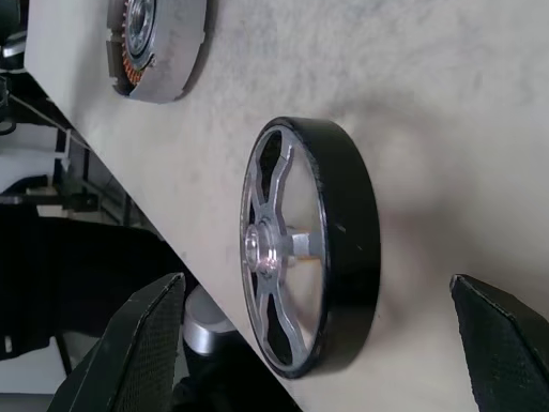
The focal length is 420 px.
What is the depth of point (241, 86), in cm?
19.1
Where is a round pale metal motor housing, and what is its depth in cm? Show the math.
Position in the image: (300, 344)
Edge pixels: (310, 119), (310, 371)
Span in pixels = 371 - 119 = 252 px
True span ≈ 6.7 cm
Depth = focal length × true span / span in pixels = 420 × 6.7 / 252 = 11.2 cm
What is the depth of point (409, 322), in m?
0.116
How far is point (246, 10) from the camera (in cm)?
18.8
